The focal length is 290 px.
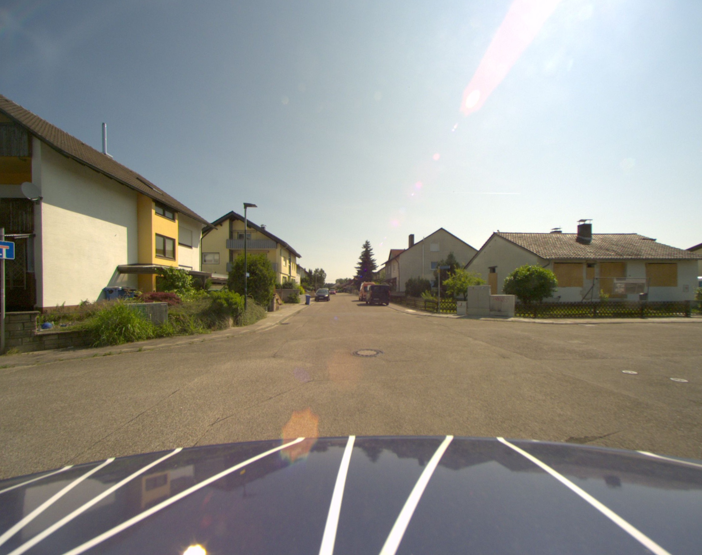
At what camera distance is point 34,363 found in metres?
6.83

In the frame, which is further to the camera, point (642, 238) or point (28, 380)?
point (642, 238)

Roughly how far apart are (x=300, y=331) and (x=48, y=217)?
35.2ft

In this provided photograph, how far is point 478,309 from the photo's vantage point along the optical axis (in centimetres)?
1540

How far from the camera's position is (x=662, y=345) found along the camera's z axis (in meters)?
7.74

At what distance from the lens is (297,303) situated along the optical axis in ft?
98.5

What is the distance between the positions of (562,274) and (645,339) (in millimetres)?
11805

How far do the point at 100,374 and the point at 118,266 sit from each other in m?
11.5

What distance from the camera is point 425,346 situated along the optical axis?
7.82 meters

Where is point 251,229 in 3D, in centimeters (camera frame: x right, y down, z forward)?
(-1248, -592, 3660)

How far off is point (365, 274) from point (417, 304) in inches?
1914

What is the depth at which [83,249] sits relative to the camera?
42.5 ft

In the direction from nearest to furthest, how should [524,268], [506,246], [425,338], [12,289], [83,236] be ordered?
1. [425,338]
2. [12,289]
3. [83,236]
4. [524,268]
5. [506,246]

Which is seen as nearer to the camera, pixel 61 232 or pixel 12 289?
pixel 12 289

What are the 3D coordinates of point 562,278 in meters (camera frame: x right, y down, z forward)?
(14.14, 0.11, 19.15)

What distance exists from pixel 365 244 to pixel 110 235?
61149 millimetres

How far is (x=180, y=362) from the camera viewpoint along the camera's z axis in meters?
6.70

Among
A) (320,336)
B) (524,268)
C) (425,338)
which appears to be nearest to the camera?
(425,338)

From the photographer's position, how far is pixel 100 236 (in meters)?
13.9

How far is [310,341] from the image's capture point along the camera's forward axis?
29.8 ft

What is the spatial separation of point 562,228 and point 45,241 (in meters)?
34.2

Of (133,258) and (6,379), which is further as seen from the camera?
(133,258)

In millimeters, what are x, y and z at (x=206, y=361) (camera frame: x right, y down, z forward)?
(-3414, 1997, 6767)
